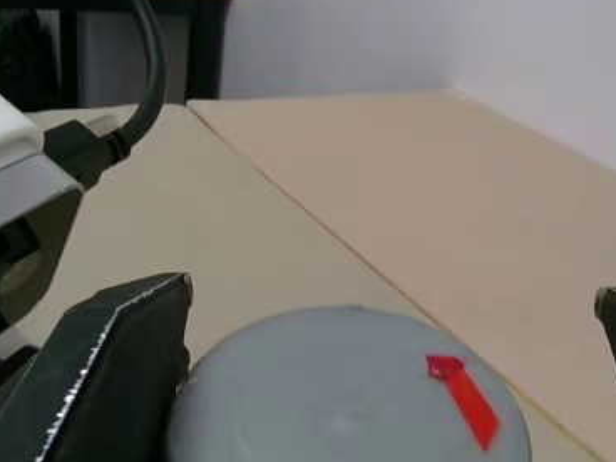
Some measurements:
depth excess of the spot at 14,270 over the spot at 144,410 (centimeters) = 5
camera range to the spot at 176,282 (centimeters) = 10
which nearer the spot at 158,402 or the spot at 424,292 = spot at 158,402
range the lid at 342,446 to the spot at 176,282 (centimeters) = 4
the lid at 342,446 camera distance (centimeters) = 7
depth to the spot at 141,349 (centimeters) = 8
viewer distance to the spot at 233,459 (centimeters) = 7
